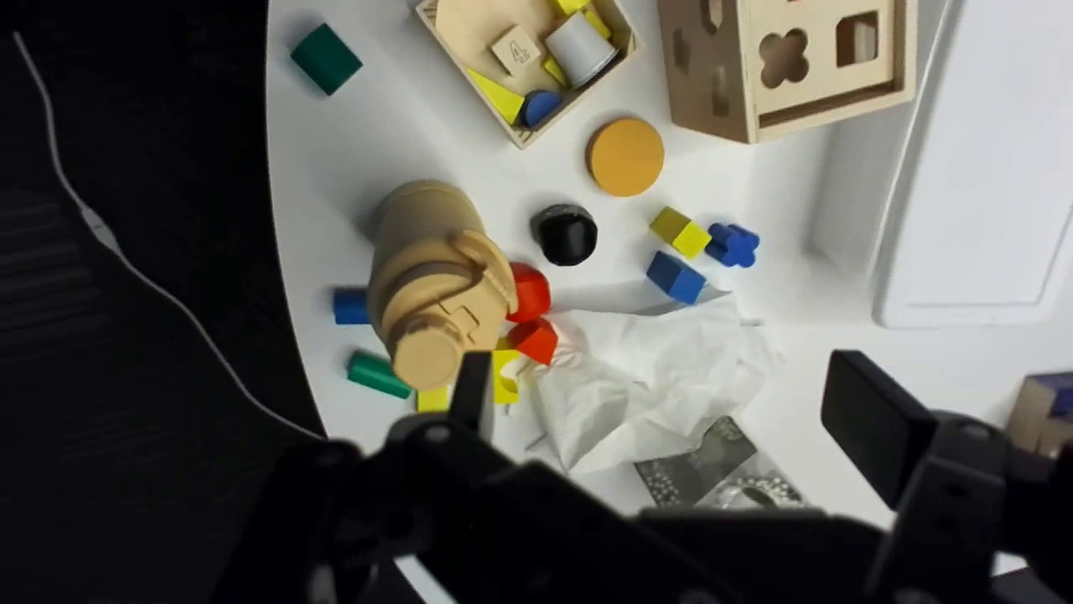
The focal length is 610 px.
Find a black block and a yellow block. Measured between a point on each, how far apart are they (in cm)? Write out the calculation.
Black block: at (567, 235), depth ≈ 55.8 cm
Yellow block: at (681, 232), depth ≈ 56.6 cm
Gap in the image plane ≈ 10.6 cm
Depth gap = 56.6 − 55.8 = 0.8 cm
Straight-line distance = √(gap in the image plane² + depth gap²) = √(10.6² + 0.8²) = 10.6 cm
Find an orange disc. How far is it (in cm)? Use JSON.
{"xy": [625, 157], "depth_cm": 57.3}
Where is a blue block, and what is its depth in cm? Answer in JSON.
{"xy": [675, 277], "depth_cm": 58.4}
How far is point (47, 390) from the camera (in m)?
1.39
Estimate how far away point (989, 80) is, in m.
0.51
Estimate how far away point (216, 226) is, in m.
1.32
